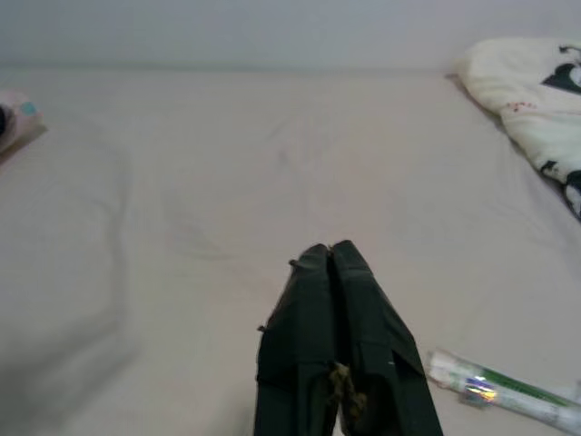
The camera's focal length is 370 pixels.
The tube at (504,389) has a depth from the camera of 0.341 metres.
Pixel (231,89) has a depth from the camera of 0.815 metres.
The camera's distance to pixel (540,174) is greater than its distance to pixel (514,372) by 0.220 metres.
